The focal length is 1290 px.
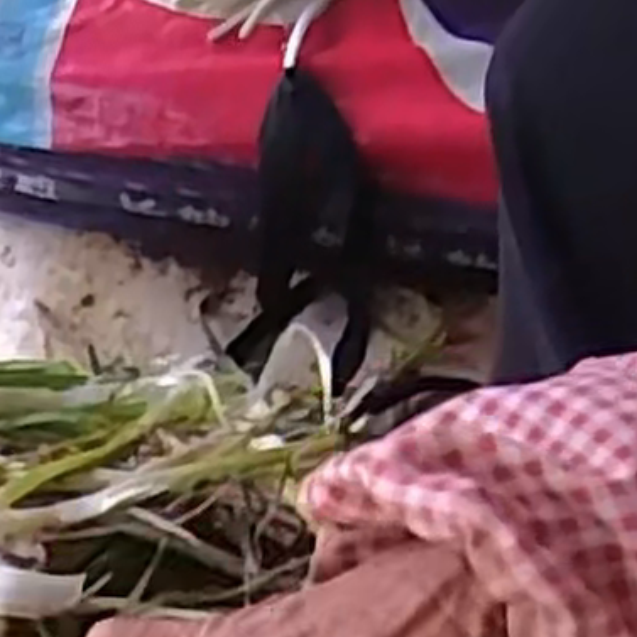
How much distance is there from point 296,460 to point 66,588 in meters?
0.10

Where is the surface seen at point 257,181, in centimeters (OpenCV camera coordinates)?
(-3.6, -8.3, 77.6)

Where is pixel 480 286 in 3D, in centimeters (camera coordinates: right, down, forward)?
(11.0, -2.2, 86.4)

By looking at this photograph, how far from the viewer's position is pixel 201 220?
2.651ft

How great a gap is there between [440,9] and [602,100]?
35.3 cm

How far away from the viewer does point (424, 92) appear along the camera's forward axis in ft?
2.48

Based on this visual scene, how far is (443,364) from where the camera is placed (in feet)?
2.74

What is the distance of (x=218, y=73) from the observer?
2.509 ft

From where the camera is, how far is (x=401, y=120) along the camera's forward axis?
74.3 cm

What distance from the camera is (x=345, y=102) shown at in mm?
742

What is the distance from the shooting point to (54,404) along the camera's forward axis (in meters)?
0.54

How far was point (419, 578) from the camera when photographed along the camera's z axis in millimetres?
312

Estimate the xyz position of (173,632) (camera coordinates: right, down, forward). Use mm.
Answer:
(-37, 80, 333)

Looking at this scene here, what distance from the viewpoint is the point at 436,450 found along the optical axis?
1.027 feet

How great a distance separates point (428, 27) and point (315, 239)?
5.80 inches

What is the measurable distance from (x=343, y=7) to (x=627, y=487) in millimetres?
527
